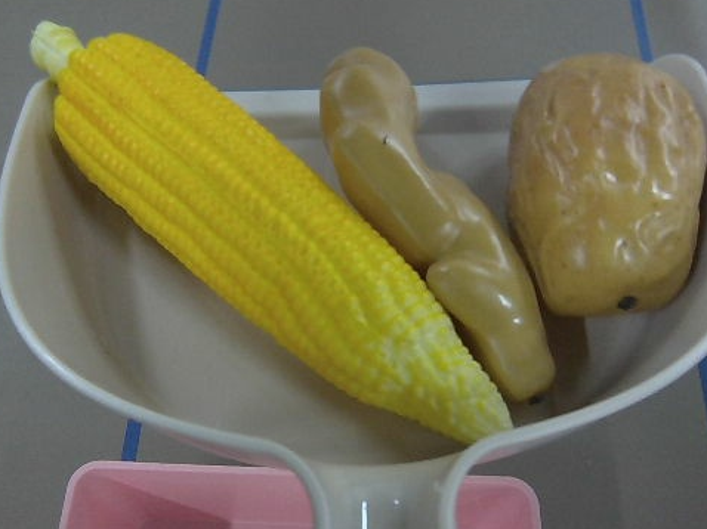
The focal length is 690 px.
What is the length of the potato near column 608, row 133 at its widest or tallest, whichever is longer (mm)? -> 69 millimeters
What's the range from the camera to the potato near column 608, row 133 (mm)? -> 172 millimeters
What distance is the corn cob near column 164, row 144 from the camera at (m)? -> 0.194 meters
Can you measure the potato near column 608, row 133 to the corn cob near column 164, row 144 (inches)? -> 4.7 inches
